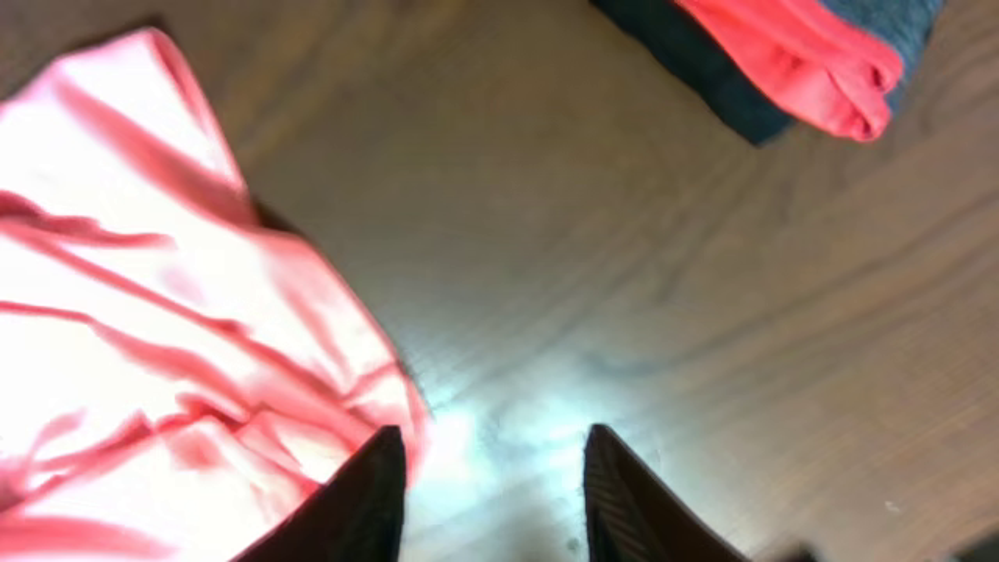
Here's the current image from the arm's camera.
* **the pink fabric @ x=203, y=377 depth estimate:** 26.5 cm
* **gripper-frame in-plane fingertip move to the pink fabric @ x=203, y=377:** 15.5 cm left, 8.6 cm down
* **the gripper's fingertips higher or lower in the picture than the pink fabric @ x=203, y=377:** lower
